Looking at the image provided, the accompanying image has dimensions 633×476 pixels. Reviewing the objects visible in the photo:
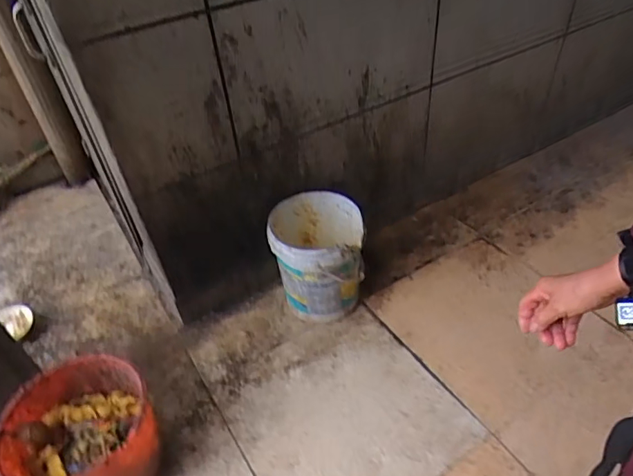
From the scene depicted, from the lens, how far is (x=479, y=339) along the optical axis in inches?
63.66

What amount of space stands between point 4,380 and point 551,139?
267.3 cm

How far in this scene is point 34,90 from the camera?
2165 millimetres

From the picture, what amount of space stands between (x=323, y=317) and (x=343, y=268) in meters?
0.269

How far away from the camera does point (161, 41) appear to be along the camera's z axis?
3.591 ft

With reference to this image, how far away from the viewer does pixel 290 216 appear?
1677mm

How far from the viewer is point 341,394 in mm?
1516

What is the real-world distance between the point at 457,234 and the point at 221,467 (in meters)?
1.312

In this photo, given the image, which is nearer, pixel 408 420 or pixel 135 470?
pixel 135 470

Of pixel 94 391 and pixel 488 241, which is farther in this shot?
pixel 488 241

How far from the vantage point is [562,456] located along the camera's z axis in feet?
4.418

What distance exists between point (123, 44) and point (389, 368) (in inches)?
47.88

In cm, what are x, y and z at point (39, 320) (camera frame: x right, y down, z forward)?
(-112.8, 33.7, 193.2)

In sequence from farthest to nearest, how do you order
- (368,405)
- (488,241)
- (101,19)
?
(488,241), (368,405), (101,19)

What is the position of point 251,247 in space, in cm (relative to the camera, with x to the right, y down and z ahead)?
(-24.1, 3.4, 174.7)

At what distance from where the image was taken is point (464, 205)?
7.186ft

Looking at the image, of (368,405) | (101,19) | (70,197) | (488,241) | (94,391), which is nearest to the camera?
(101,19)

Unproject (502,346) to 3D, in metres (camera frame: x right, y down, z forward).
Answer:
(0.617, 0.362, 1.577)

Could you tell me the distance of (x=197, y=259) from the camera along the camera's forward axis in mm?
1663

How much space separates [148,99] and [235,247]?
0.646m

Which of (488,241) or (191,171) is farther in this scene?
(488,241)

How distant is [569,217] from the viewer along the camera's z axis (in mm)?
2059

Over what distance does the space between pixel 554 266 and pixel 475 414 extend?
0.789 metres
